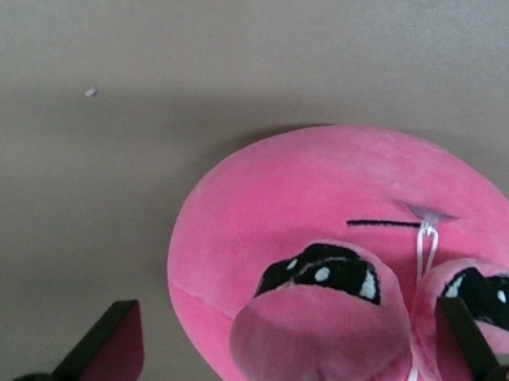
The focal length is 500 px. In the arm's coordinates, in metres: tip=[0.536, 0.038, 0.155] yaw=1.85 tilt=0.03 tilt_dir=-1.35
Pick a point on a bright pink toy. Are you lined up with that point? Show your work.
Bright pink toy: at (321, 243)
Going straight down, the gripper lands at: (289, 307)
Gap right in the image: about 0.010 m
Gap up in the image: about 0.017 m
Image right, in the arm's axes = (cos(yaw), sin(yaw)) = (cos(1.85), sin(1.85)) = (-0.276, 0.961)
Image up, in the arm's axes = (-sin(yaw), cos(yaw)) = (-0.961, -0.276)
Move = gap right * image right + gap up * image up = 0.010 * (-0.276, 0.961) + 0.017 * (-0.961, -0.276) = (-0.019, 0.005) m
Goal = tip + move = (0.536, 0.038) + (-0.019, 0.005) = (0.517, 0.043) m
Distance to move = sqrt((-0.019)^2 + 0.005^2) = 0.01965 m
Lined up (within 0.02 m)? 0.01965 < 0.02, so yes
